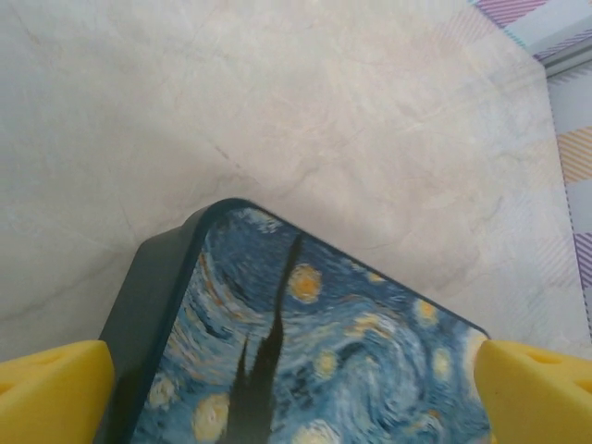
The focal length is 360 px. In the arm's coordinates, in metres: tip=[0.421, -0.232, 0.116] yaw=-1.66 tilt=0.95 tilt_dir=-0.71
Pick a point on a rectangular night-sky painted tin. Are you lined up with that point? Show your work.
Rectangular night-sky painted tin: at (292, 344)
Where the gripper would land, going straight down: (258, 356)
Gap right in the picture ≈ 0.012 m
Gap up in the picture ≈ 0.003 m
Picture right, in the arm's axes = (cos(yaw), sin(yaw)) = (cos(-1.66), sin(-1.66)) = (-0.089, -0.996)
Picture up, in the arm's axes = (-sin(yaw), cos(yaw)) = (0.996, -0.089)
Move = gap right × picture right + gap up × picture up = 0.012 × (-0.089, -0.996) + 0.003 × (0.996, -0.089) = (0.002, -0.012) m
New position = tip + move = (0.421, -0.232) + (0.002, -0.012) = (0.423, -0.244) m
Length of the move = √(0.002² + (-0.012)²) = 0.012 m
Lined up (within 0.02 m)? 0.012 < 0.02, so yes
